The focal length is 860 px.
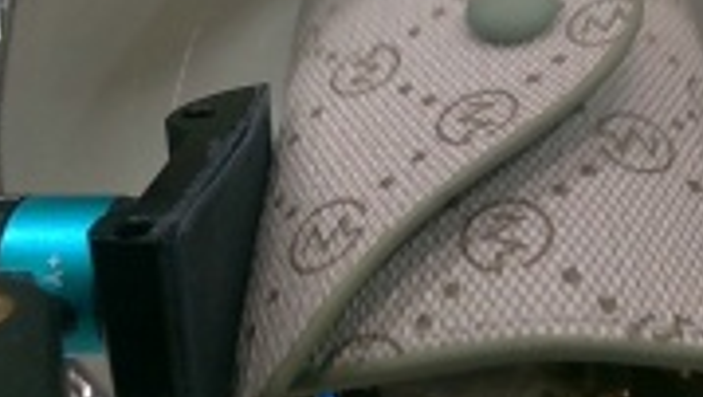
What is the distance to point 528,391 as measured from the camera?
71mm

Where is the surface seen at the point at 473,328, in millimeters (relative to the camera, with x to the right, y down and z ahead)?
(10, 10, 67)

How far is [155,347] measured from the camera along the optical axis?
0.07 metres

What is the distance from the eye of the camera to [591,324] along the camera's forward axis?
66 mm

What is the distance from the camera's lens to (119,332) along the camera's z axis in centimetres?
7.2

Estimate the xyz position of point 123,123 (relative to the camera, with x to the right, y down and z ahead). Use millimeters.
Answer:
(-31, -11, 122)

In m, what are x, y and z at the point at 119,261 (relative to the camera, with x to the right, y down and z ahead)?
(-0.018, 0.005, 0.070)

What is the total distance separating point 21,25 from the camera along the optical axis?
4.46 inches

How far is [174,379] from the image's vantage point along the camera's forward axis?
7.1cm

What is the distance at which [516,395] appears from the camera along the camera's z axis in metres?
0.07

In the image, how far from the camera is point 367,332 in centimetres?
7.0

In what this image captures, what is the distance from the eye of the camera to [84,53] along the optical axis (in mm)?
119
